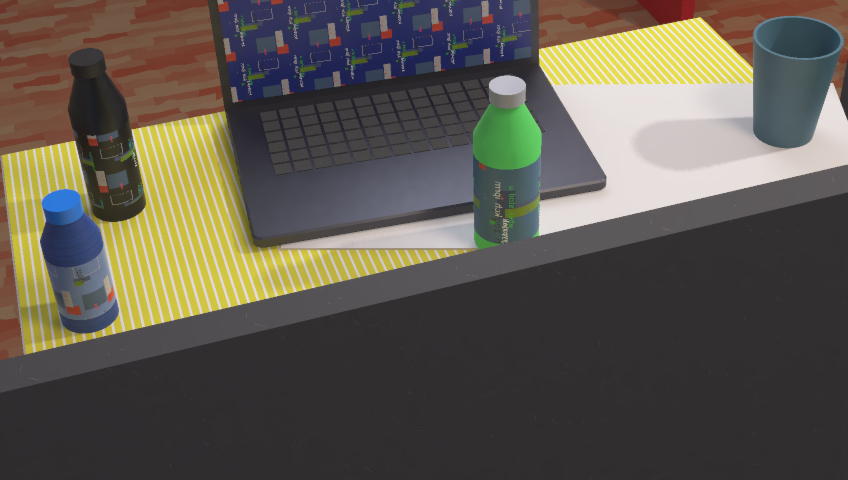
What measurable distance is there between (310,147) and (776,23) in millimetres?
459

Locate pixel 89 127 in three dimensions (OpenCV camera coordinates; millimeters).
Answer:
(-291, -98, 1141)

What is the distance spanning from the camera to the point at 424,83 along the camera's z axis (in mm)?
1349

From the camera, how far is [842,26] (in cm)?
309.9

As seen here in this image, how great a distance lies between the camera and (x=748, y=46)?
3.042 meters

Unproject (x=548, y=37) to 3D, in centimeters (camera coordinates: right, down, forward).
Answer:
(29.5, -47.9, 310.6)

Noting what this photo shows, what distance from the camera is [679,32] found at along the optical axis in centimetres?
144.1

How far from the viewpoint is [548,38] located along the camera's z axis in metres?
3.103

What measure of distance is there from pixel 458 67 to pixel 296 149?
0.204 m

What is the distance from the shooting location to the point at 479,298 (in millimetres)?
590

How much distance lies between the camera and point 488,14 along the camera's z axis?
4.365ft

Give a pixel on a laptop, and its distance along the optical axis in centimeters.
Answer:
(377,109), 131.1 centimeters

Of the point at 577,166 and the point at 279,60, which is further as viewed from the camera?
the point at 279,60

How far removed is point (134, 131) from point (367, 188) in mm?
273

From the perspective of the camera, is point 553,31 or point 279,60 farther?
point 553,31

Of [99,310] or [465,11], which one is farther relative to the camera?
[465,11]

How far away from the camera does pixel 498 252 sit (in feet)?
1.962

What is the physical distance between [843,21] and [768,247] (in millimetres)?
2674
